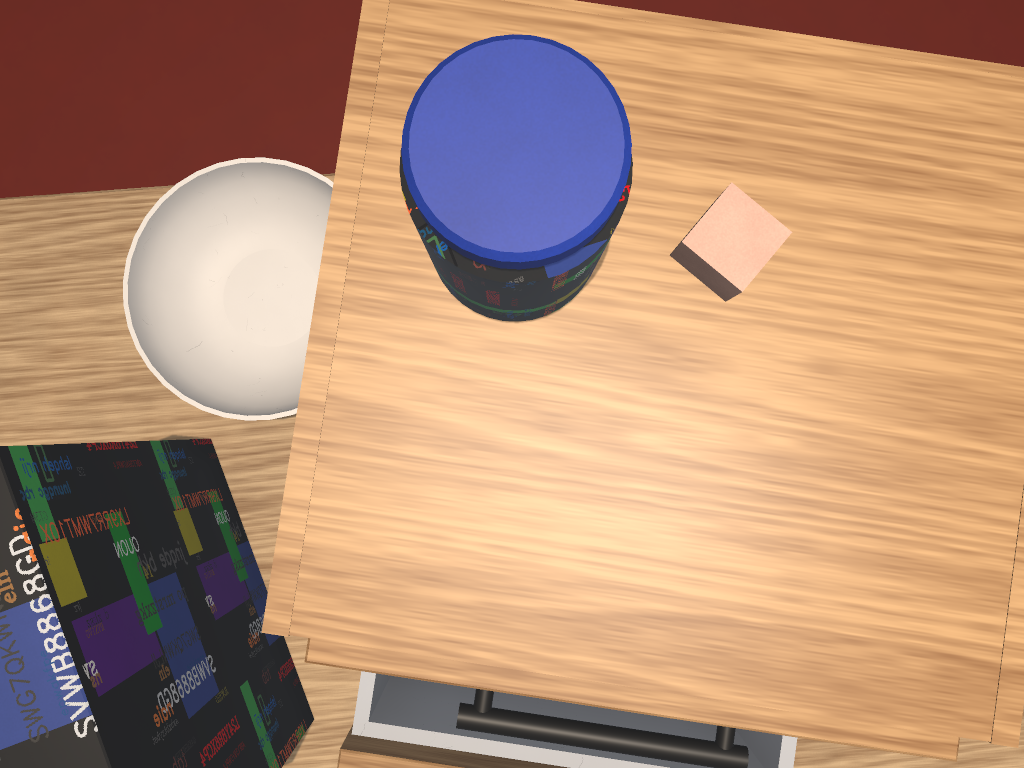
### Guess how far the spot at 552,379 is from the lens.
The spot at 552,379 is at a depth of 36.1 centimeters.

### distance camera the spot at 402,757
In this image, the depth of the spot at 402,757 is roughly 51.8 centimeters.

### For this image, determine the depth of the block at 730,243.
The camera's distance to the block at 730,243 comes out to 33.7 centimeters.

